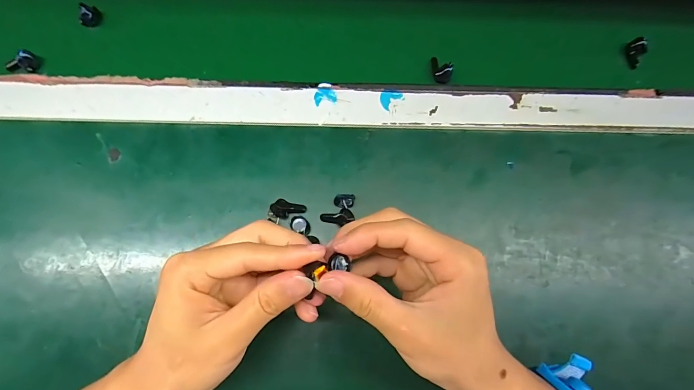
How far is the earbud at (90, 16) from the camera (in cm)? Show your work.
Opposite edges: (89, 5), (89, 27)
Physical size ≈ 2.3 cm
Apparent size = 27 − 5 = 22 px
Focal length ≈ 350 px
Distance from the camera = focal length × physical size ÷ apparent size = 350 × 2.3 ÷ 22 = 36.6 cm
